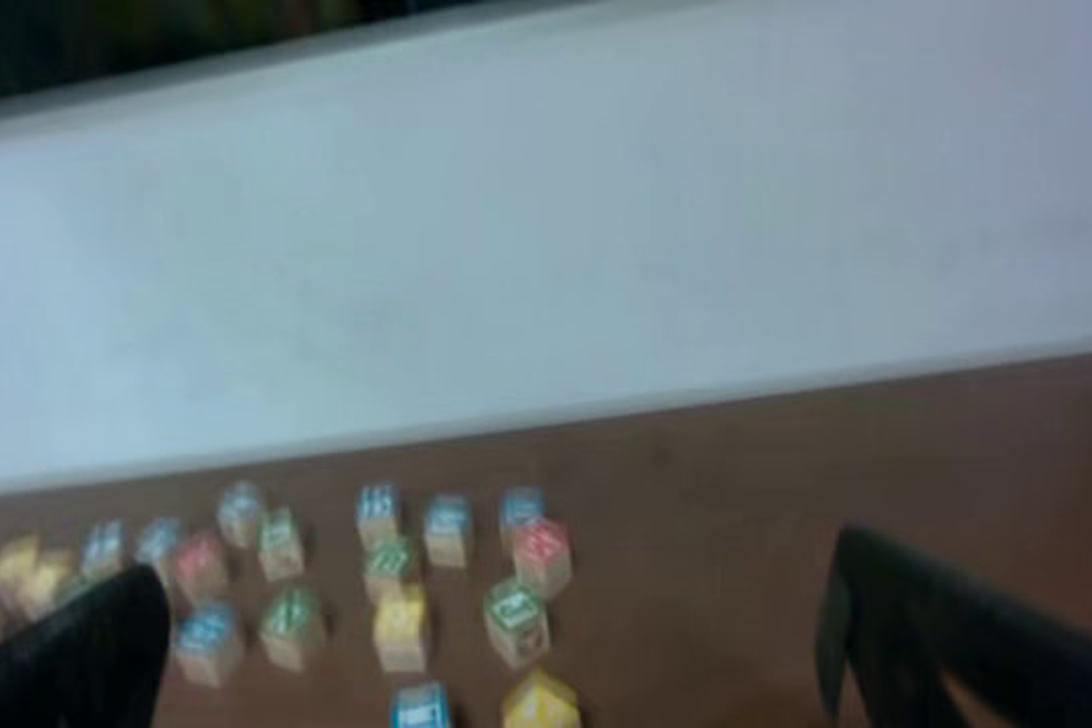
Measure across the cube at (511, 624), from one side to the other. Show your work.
Real span ≈ 3.8 cm
Edge pixels: (487, 629), (546, 617)
Apparent span = √((546 - 487)² + (629 - 617)²) = 60 px
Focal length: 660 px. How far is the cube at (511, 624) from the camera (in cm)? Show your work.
Depth = focal length · real span / apparent span = 660 · 3.8 / 60 = 41.8 cm
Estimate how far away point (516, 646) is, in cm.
40.0
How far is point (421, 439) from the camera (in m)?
0.69
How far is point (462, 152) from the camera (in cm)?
56.9
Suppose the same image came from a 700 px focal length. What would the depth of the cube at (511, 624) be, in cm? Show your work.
Depth = focal length · real span / apparent span = 700 · 3.8 / 60 = 44.3 cm
